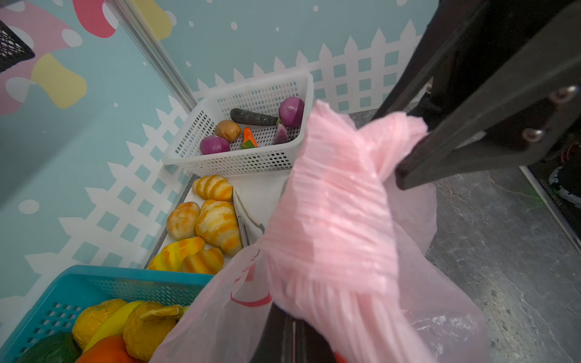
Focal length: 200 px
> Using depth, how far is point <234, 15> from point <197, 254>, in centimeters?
around 47.7 cm
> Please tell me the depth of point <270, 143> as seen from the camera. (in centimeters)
around 54.6 cm
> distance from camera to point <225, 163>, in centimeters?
around 44.6 cm
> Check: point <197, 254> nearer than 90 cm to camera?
yes
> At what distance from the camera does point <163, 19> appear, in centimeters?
around 47.8 cm
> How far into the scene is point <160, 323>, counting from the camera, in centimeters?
around 26.5 cm
